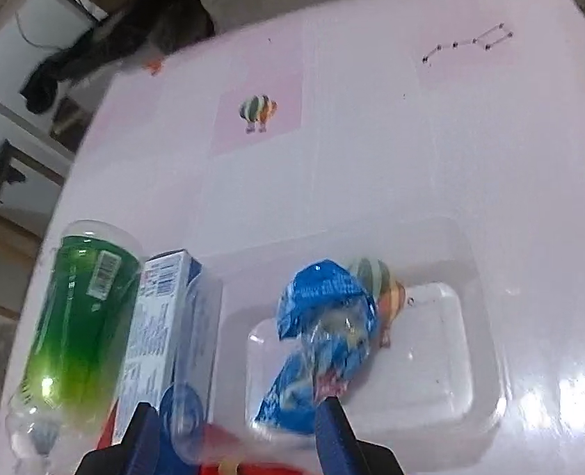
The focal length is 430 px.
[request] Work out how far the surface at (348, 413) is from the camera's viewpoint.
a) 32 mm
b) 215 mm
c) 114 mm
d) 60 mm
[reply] b)
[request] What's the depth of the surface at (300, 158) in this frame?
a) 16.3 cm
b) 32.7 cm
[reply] b)
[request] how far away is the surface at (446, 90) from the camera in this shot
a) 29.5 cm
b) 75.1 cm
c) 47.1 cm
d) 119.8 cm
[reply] a)
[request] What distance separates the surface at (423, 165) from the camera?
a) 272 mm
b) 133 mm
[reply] a)
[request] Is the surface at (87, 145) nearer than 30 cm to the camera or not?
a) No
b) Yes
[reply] a)
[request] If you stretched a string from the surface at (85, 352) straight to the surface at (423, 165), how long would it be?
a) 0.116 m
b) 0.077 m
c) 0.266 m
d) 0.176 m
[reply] c)
